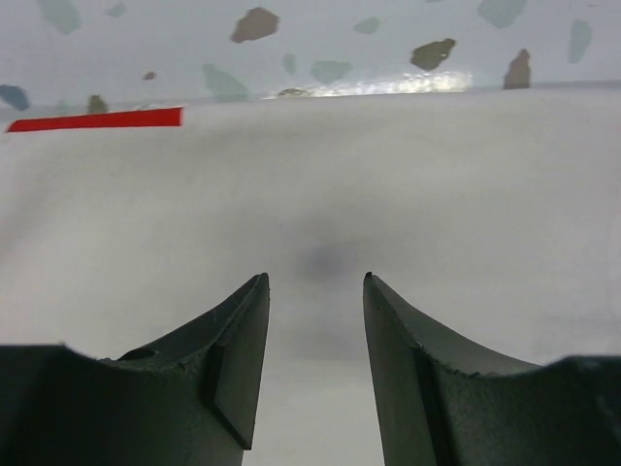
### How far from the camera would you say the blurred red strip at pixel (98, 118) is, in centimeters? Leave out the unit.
17.0

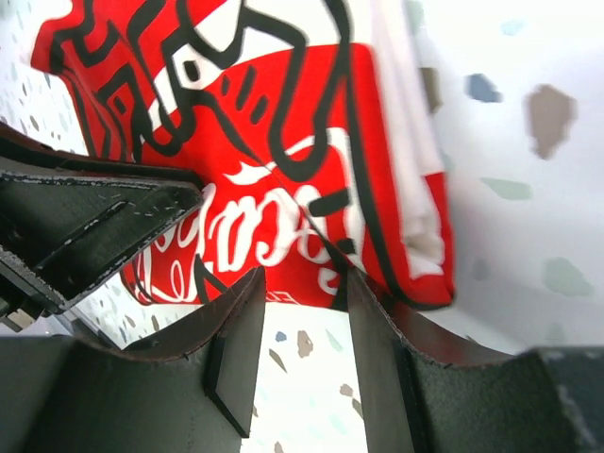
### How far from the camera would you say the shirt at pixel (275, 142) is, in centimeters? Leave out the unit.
14.7

